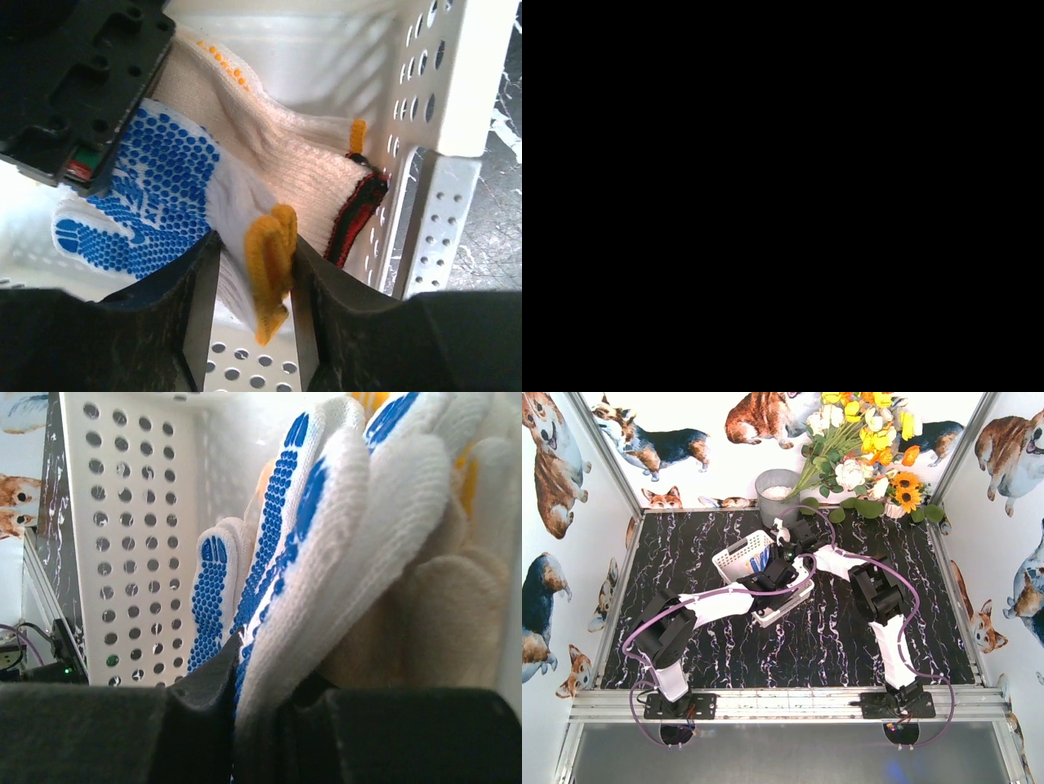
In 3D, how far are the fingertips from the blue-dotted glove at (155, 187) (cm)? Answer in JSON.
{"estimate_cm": 4.9}

